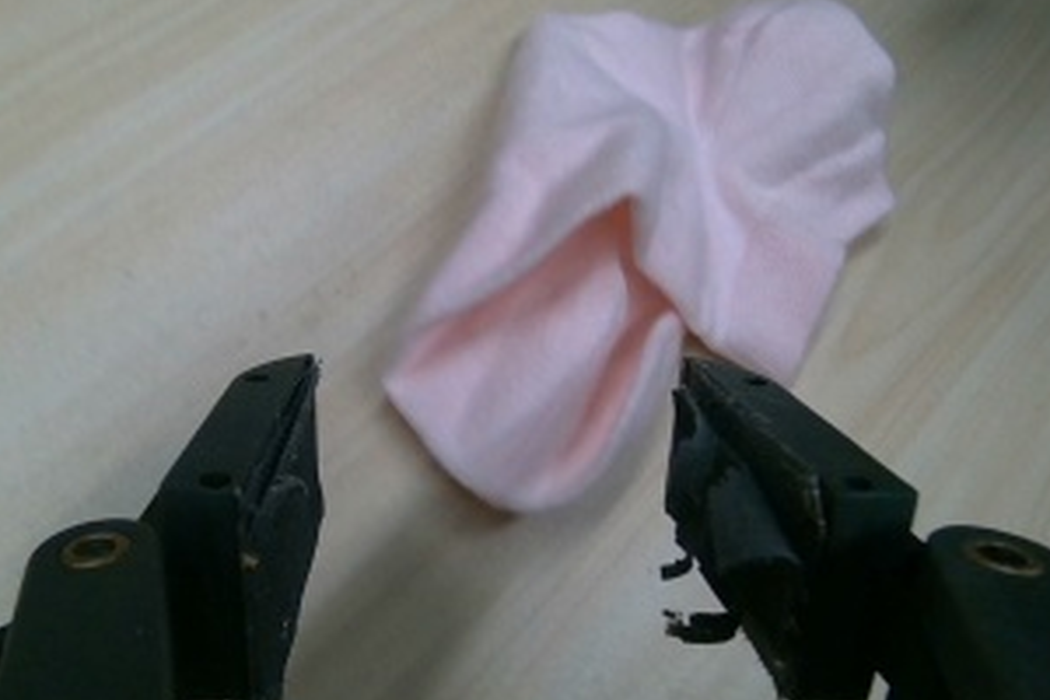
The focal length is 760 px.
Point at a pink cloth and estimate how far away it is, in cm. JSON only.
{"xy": [691, 187], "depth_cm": 17.0}
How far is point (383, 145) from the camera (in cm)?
16.6
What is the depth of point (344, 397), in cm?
14.3
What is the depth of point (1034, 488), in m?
0.164
